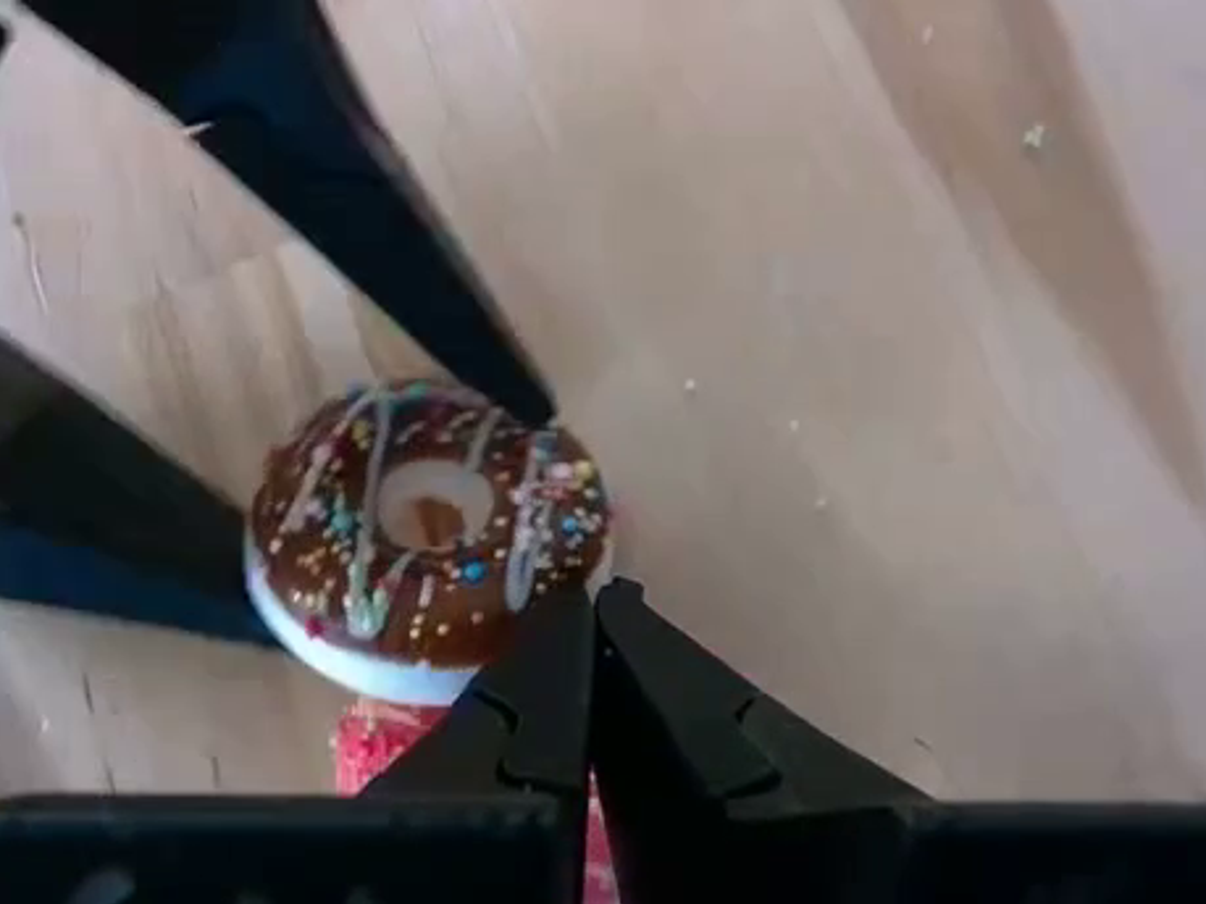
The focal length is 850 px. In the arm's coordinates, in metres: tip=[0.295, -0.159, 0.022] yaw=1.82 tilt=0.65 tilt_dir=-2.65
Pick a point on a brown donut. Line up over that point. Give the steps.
Brown donut: pixel (390, 600)
Spot straight below the gripper: (612, 642)
Error right in the picture ≈ -0.025 m
Error up in the picture ≈ 0.002 m
Picture right, in the arm's axes = (cos(yaw), sin(yaw)) = (cos(1.82), sin(1.82)) = (-0.247, 0.969)
Picture up, in the arm's axes = (-sin(yaw), cos(yaw)) = (-0.969, -0.247)
Move = error right * picture right + error up * picture up = -0.025 * (-0.247, 0.969) + 0.002 * (-0.969, -0.247) = (0.004, -0.025) m
Goal = tip + move = (0.295, -0.159) + (0.004, -0.025) = (0.299, -0.184) m
Distance to move = sqrt(0.004^2 + (-0.025)^2) = 0.025 m
Lined up before moving (within 0.02 m)? 0.025 >= 0.02, so no
